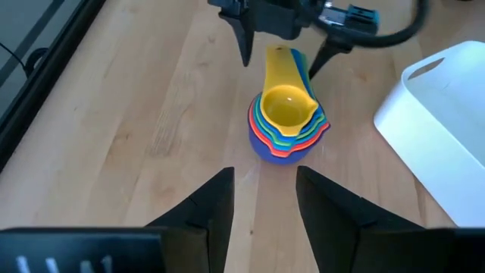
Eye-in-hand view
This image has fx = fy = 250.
The sideways correction needed to align the end effector with the yellow cup is 0.036 m right.
Ignoring sideways offset, the yellow cup is ahead of the fingertips along the gripper's pointing direction by 0.159 m.
